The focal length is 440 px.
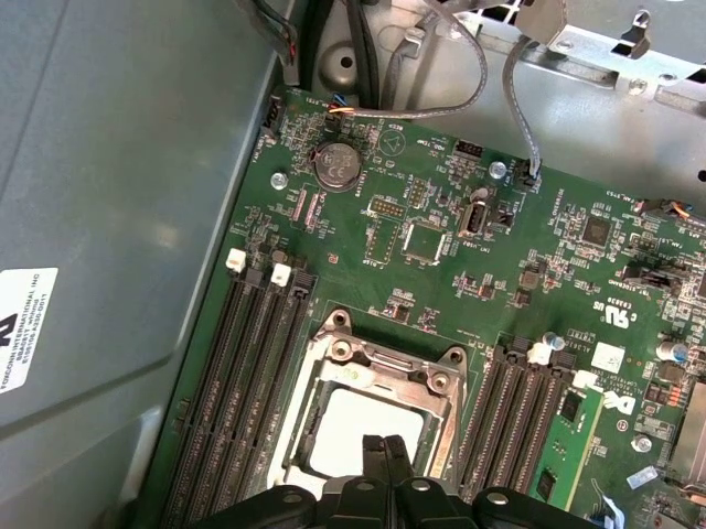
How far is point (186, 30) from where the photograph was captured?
0.410 ft

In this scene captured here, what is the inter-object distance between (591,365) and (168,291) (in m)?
0.187

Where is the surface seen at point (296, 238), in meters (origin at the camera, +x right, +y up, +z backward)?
(-0.027, 0.015, -0.203)

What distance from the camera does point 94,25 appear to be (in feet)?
0.296

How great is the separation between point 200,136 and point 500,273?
139 mm

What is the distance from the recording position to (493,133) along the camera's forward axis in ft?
0.708

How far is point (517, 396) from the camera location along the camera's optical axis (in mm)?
194

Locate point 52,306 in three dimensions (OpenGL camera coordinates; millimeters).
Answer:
(-73, -9, -105)

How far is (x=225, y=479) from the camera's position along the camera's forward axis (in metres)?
0.200

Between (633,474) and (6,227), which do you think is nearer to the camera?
(6,227)

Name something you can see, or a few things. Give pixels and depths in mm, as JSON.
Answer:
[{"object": "cpu", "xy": [353, 431], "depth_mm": 192}]

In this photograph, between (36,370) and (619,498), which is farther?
(619,498)

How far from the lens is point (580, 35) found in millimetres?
120

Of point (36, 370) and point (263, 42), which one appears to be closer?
point (36, 370)

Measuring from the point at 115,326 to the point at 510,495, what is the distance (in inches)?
4.84

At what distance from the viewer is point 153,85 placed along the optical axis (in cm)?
11.8

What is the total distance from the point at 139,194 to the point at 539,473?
0.193 meters

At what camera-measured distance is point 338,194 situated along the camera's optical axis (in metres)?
0.202
